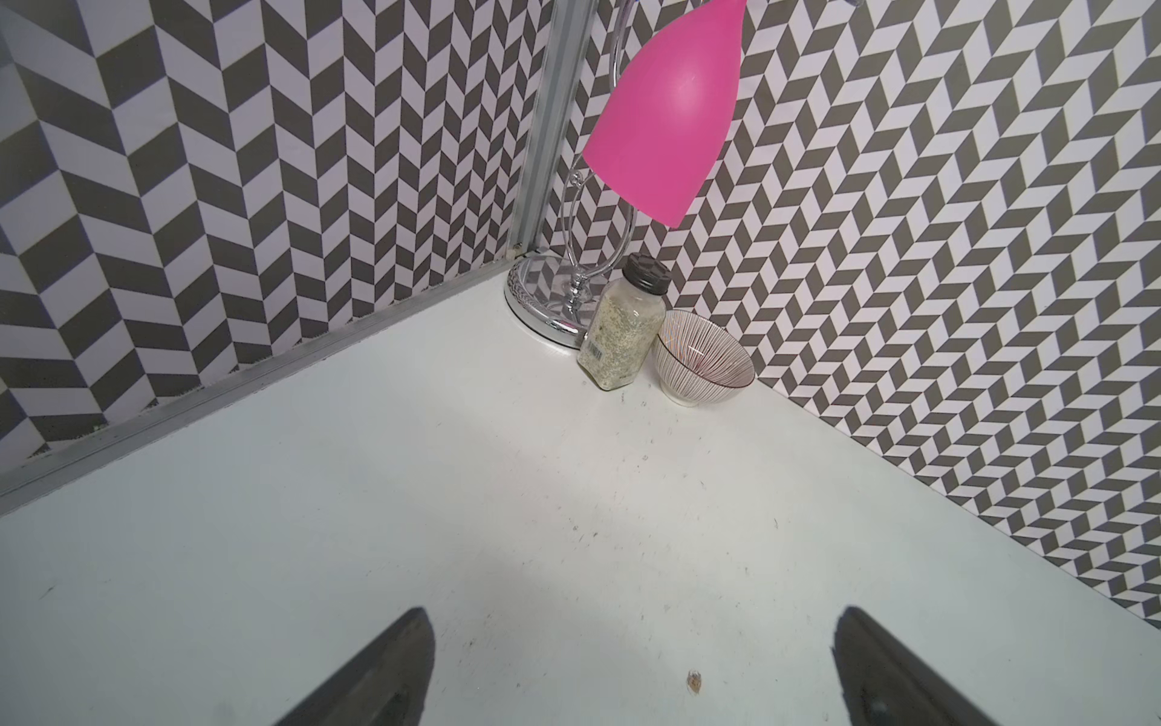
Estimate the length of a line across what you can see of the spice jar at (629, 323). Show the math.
Actual span: about 5.7 cm
Opposite edges: (597, 308), (655, 336)
Apparent span = sqrt((655 - 597)^2 + (336 - 308)^2) = 64 px
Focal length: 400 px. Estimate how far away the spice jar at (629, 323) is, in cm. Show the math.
Depth = focal length * actual span / apparent span = 400 * 5.7 / 64 = 35.6 cm
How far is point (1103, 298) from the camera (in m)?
0.416
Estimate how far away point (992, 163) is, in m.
0.393
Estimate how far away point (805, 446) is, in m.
0.480
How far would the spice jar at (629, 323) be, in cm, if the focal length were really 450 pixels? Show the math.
Depth = focal length * actual span / apparent span = 450 * 5.7 / 64 = 40.1 cm
